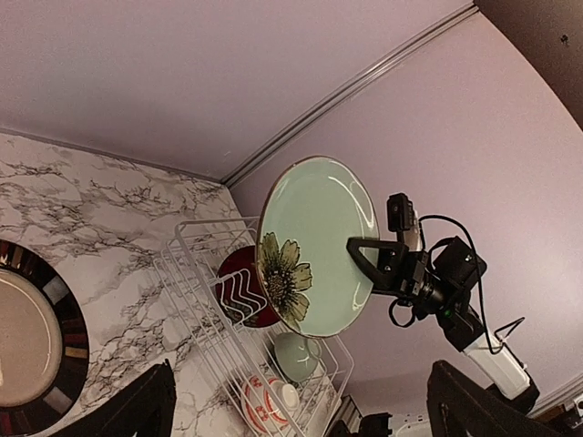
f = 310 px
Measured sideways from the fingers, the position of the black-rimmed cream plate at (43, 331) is 301 millimeters to the left.
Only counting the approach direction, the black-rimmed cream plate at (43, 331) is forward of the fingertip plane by 121 millimeters.
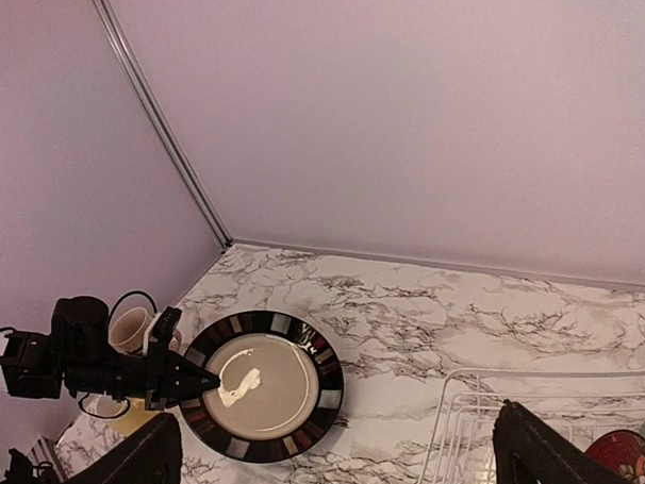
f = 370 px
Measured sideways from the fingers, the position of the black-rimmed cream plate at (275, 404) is 75 millimeters to the left.
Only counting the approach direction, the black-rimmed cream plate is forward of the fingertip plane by 260 millimeters.
